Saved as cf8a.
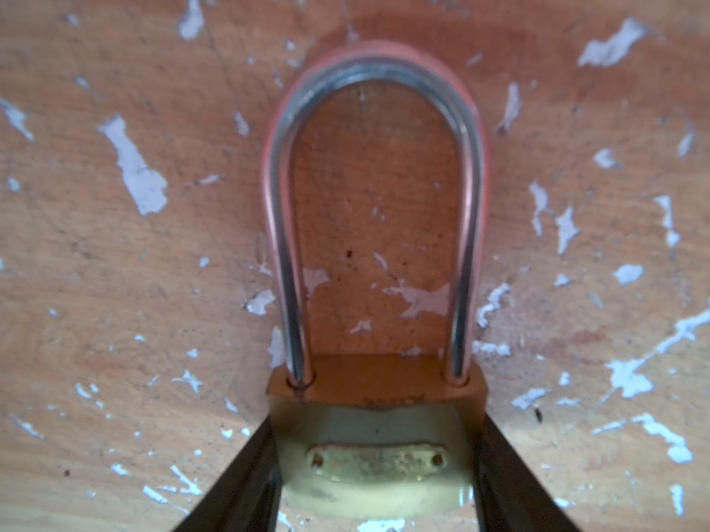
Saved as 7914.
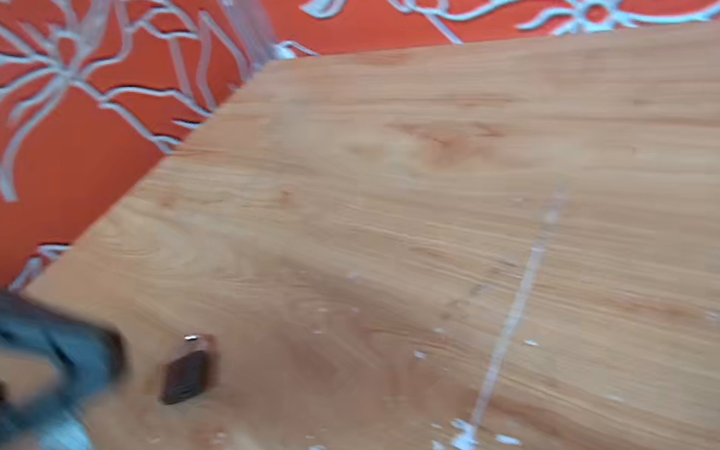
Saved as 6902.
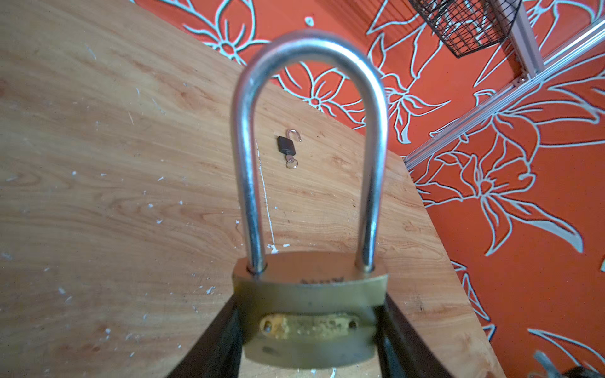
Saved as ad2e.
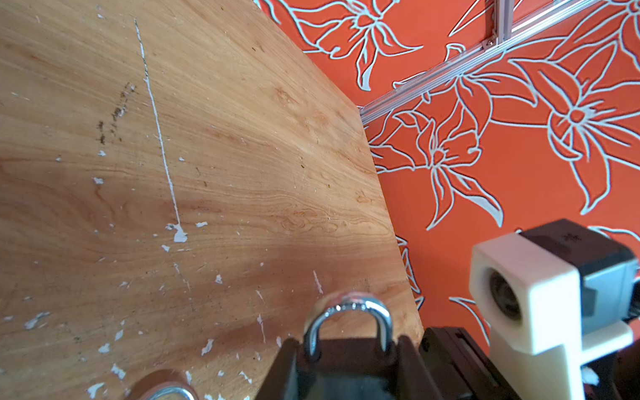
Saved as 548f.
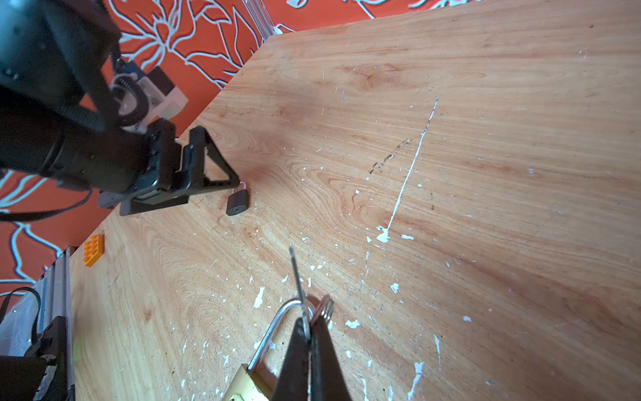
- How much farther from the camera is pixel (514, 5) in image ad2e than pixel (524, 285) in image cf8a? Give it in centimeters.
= 50.6
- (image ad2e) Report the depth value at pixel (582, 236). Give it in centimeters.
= 10.0
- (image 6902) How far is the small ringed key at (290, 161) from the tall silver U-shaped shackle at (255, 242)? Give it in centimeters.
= 30.5
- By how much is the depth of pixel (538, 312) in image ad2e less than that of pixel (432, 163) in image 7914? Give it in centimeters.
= 34.0
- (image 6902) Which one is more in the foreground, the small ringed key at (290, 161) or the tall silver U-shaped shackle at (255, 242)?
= tall silver U-shaped shackle
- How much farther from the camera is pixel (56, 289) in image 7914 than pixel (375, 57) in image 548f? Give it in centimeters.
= 19.0
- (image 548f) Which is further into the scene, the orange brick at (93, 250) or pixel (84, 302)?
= orange brick at (93, 250)
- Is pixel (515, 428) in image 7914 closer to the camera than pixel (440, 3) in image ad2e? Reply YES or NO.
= YES
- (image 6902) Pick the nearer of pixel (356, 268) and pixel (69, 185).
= pixel (356, 268)
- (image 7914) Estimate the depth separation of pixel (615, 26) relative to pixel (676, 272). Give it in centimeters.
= 21.5
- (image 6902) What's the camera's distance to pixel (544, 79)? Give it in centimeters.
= 56.7
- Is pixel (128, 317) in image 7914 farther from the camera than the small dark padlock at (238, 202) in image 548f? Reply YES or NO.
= YES
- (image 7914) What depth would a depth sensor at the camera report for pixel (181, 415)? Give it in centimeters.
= 34.9
